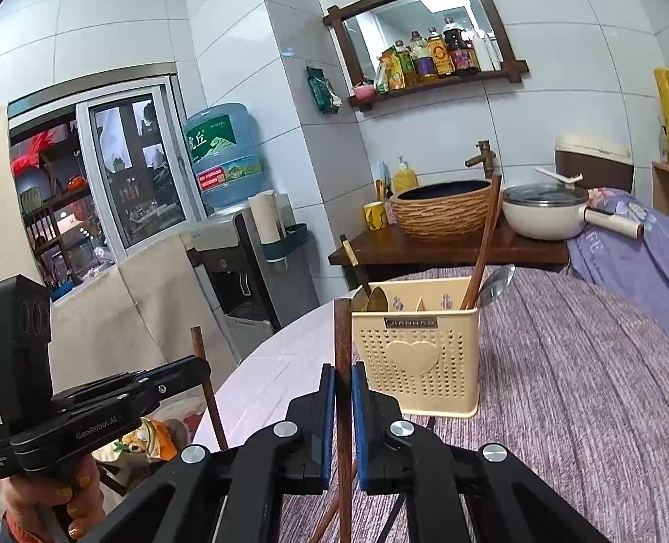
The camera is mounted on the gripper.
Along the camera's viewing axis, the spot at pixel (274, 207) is ninety-six centimetres out.
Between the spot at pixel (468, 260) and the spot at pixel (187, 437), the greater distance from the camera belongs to the spot at pixel (468, 260).
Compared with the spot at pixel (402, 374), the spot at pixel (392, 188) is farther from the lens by ninety-four centimetres.
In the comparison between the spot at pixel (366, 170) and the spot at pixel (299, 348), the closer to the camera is the spot at pixel (299, 348).
